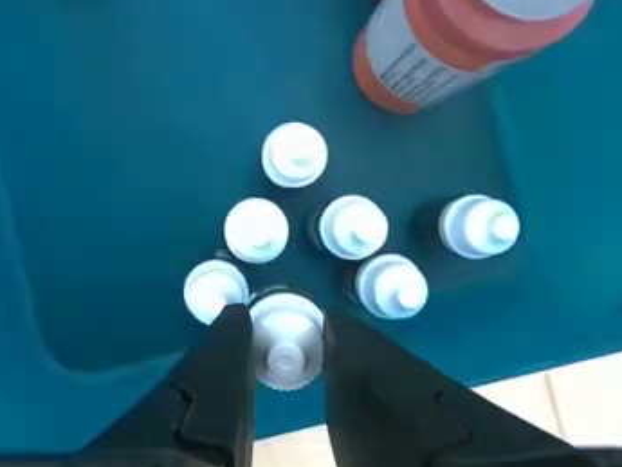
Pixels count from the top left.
To pick up the small white-capped bottle near (390, 278), how wide is it across (mm)? Answer: 19 mm
Which is the more faraway one, the white bottle cap near (256, 231) or the teal rectangular tray near (56, 100)? Answer: the teal rectangular tray
Determine the physical width of the white bottle cap near (256, 231). (in mm) Answer: 18 mm
